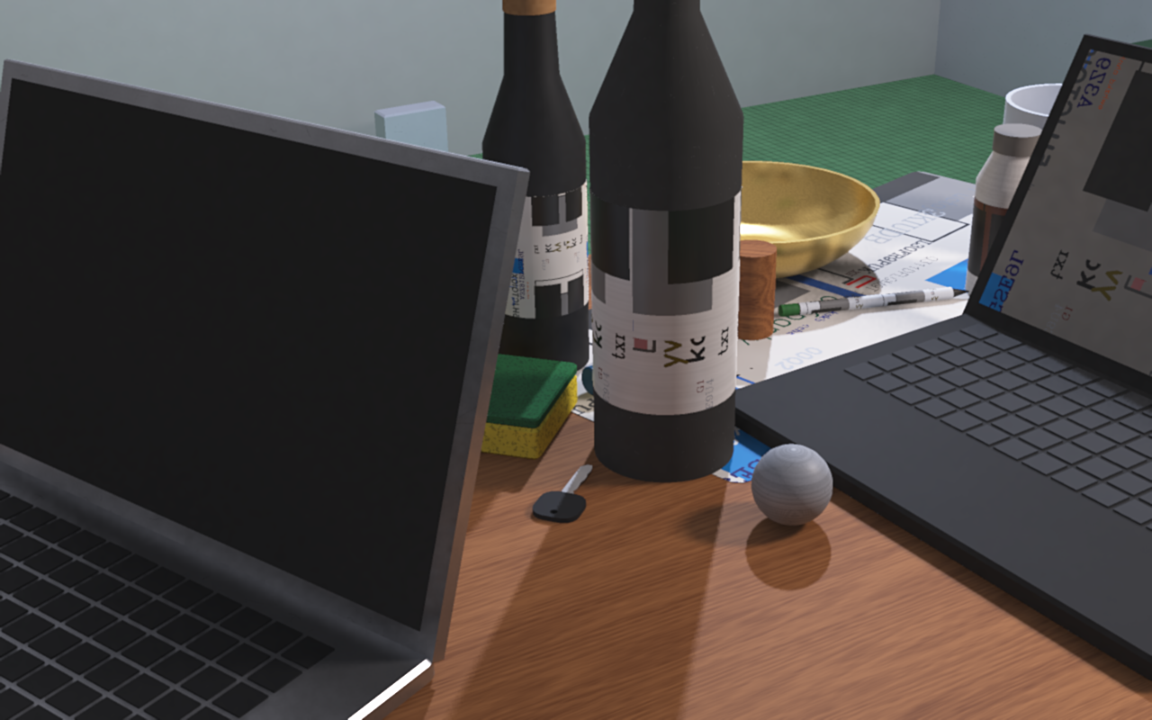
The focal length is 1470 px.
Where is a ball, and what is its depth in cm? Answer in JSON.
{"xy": [791, 484], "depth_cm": 70.6}
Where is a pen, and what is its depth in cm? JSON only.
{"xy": [868, 301], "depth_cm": 96.2}
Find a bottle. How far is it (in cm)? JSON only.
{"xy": [554, 191], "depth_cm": 83.3}
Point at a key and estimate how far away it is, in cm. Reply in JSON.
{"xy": [563, 500], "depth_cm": 74.9}
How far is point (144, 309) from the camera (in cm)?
71.1
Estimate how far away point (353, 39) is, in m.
3.386
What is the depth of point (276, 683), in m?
0.604
